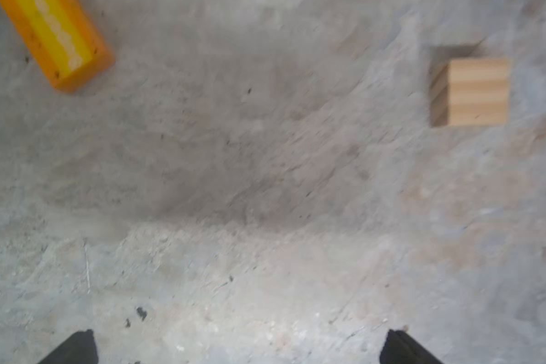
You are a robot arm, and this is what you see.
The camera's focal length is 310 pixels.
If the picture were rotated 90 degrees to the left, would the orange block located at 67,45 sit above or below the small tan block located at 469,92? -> below
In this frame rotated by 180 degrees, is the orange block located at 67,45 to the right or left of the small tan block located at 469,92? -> right
